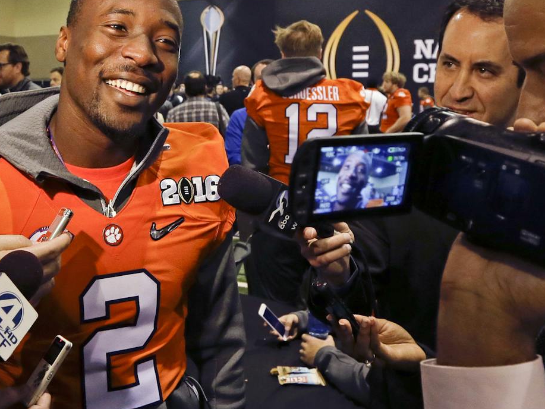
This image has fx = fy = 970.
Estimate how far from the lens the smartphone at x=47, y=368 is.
45.1 in.
